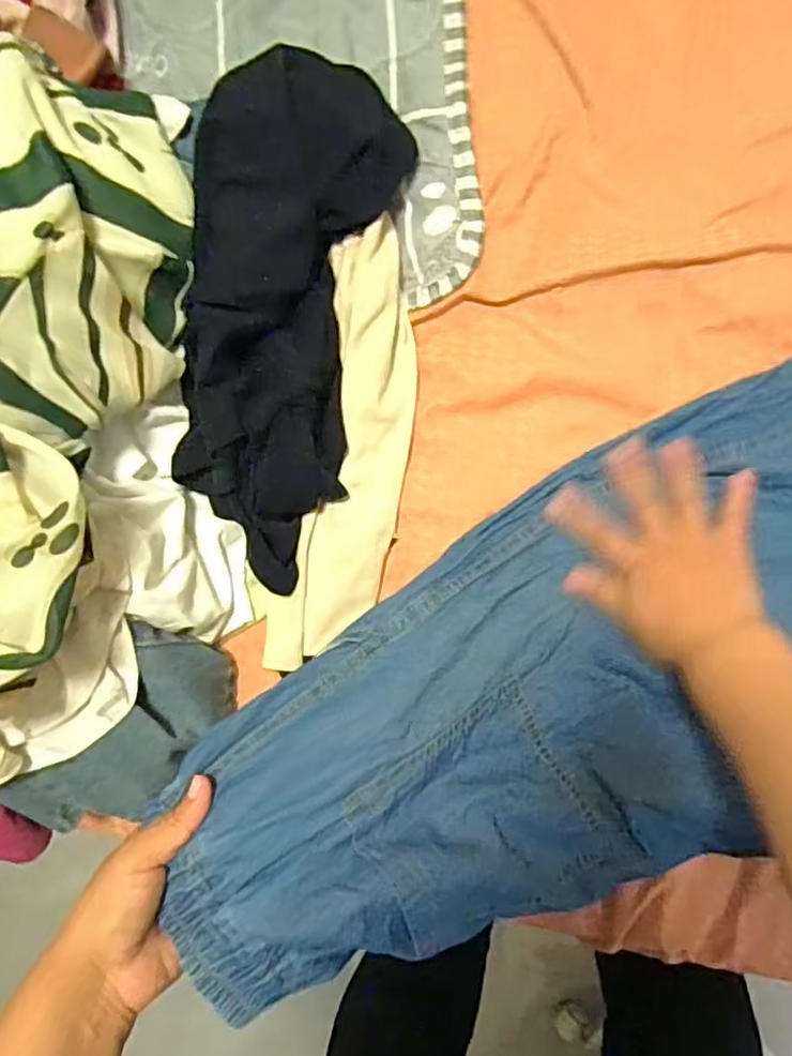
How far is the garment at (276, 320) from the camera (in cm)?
49.0
